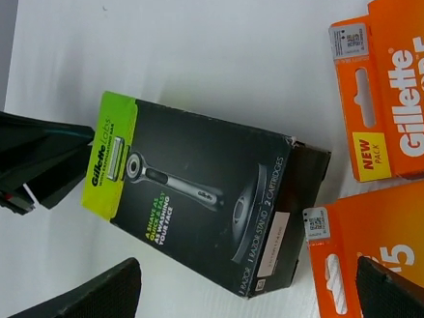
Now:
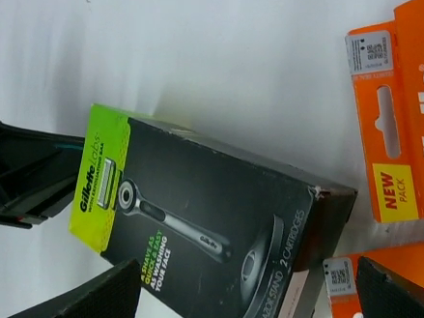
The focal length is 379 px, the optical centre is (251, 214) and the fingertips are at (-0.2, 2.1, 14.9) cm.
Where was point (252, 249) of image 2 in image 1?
[242, 195]
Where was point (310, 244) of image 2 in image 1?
[290, 191]
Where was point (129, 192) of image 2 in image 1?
[136, 163]
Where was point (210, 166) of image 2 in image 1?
[205, 131]
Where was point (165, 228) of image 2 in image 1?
[168, 189]
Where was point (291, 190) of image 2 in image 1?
[272, 142]
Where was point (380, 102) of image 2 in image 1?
[358, 82]
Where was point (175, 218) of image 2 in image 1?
[176, 179]
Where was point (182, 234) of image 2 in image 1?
[182, 192]
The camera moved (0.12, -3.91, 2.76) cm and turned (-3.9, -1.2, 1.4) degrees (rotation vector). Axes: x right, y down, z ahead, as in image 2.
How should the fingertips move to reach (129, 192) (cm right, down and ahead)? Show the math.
In image 1: (136, 163)
Lens distortion: small
With the camera's turn undone = (136, 163) rotated by (3.9, 1.2, -1.4) degrees = (142, 140)
Disparity in y = 140 - 192 = -52 px
Pixels from centre = 140 - 214 = -74 px
Depth = (focal length * move down - pixels from centre * move ahead) / disparity = (379 * (-3.91) - (-74) * 2.76) / (-52) = (-1481.89 - (-204.24)) / (-52) = -1277.65 / (-52) = 24.6 cm
Right of the camera = (x - centre x) * depth / focal length = (129 - 251) * 24.6 / 379 = -7.9 cm
Down from the camera = (y - centre y) * depth / focal length = (192 - 214) * 24.6 / 379 = -1.4 cm
From the fingertips = (right, down, depth) - fingertips = (-7.9, -1.4, 24.6) - (-0.2, 2.1, 14.9) = (-7.7, -3.5, 9.7) cm
Would closing now pinch that exact spot? no
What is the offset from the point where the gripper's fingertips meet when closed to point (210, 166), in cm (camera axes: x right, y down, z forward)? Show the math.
In image 1: (205, 131)
Lens distortion: small
With the camera's turn undone = (205, 131) rotated by (3.9, 1.2, -1.4) degrees = (210, 105)
Disparity in y = 105 - 166 = -61 px
Pixels from centre = 105 - 214 = -109 px
Depth = (focal length * move down - pixels from centre * move ahead) / disparity = (379 * (-3.91) - (-109) * 2.76) / (-61) = (-1481.89 - (-300.84)) / (-61) = -1181.05 / (-61) = 19.4 cm
Right of the camera = (x - centre x) * depth / focal length = (210 - 251) * 19.4 / 379 = -2.1 cm
Down from the camera = (y - centre y) * depth / focal length = (166 - 214) * 19.4 / 379 = -2.5 cm
From the fingertips = (right, down, depth) - fingertips = (-2.1, -2.5, 19.4) - (-0.2, 2.1, 14.9) = (-1.9, -4.6, 4.5) cm
Would closing now pinch that exact spot? no
